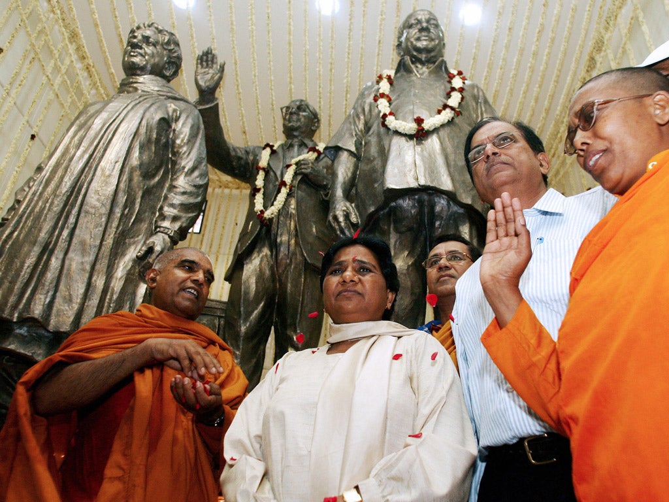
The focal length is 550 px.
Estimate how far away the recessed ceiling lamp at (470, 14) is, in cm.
472.3
